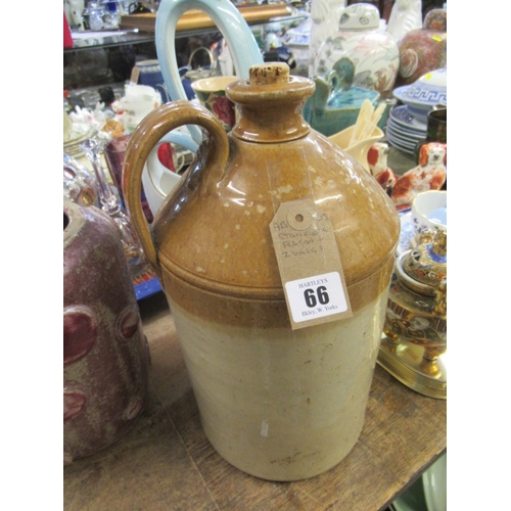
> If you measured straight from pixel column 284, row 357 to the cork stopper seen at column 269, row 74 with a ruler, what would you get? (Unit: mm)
My estimate is 256 millimetres.
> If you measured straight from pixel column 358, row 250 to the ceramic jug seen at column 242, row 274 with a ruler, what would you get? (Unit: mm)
My estimate is 105 millimetres.
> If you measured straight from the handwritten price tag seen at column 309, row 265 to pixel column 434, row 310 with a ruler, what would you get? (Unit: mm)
My estimate is 242 millimetres.
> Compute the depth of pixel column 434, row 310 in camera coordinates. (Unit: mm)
Looks like 721 millimetres.
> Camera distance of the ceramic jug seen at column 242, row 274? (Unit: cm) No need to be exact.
Depth: 55 centimetres.
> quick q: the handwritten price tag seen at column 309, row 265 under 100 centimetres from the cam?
Yes.
